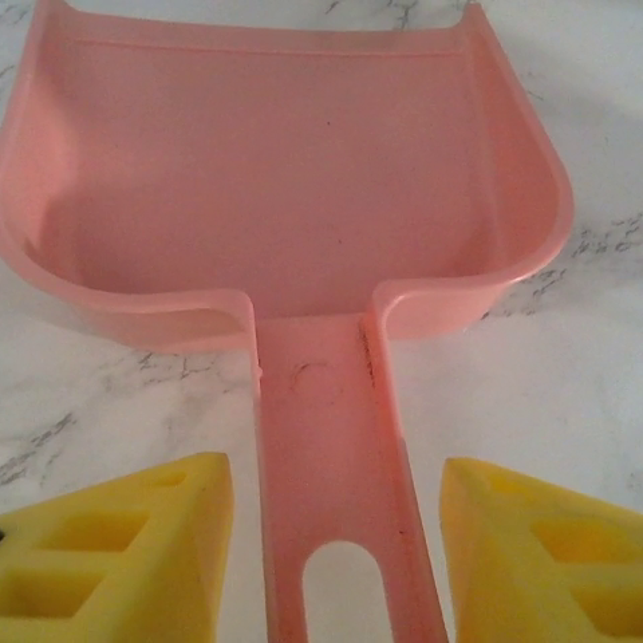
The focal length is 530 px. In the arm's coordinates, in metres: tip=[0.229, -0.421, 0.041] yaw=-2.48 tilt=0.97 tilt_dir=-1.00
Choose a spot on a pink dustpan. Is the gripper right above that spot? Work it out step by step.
Pink dustpan: pixel (300, 197)
Where the gripper would land: (335, 486)
Gap right in the picture ≈ -0.008 m
Gap up in the picture ≈ 0.084 m
Picture right, in the arm's axes = (cos(yaw), sin(yaw)) = (cos(-2.48), sin(-2.48)) = (-0.789, -0.614)
Picture up, in the arm's axes = (-sin(yaw), cos(yaw)) = (0.614, -0.789)
Move = gap right × picture right + gap up × picture up = -0.008 × (-0.789, -0.614) + 0.084 × (0.614, -0.789) = (0.058, -0.061) m
New position = tip + move = (0.229, -0.421) + (0.058, -0.061) = (0.287, -0.482) m
Distance to move = √(0.058² + (-0.061)²) = 0.084 m
Lined up (within 0.02 m)? 0.084 ≥ 0.02, so no
